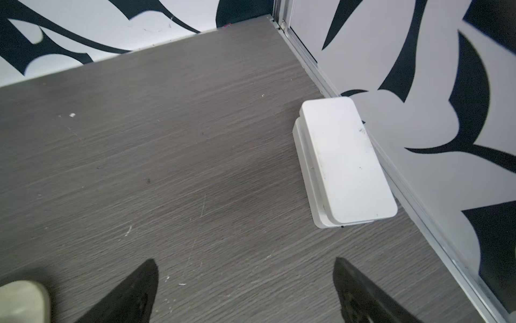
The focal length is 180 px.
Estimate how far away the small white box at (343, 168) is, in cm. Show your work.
Physical size ≈ 14.7 cm
Edges: (327, 98), (357, 223)
Size in pixels = sqrt((357 - 327)^2 + (223 - 98)^2) = 129 px
Distance from the camera = focal length * physical size / size in pixels = 180 * 14.7 / 129 = 20.5 cm
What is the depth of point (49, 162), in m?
0.257
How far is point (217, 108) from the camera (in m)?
0.304
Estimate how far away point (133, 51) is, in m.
0.370
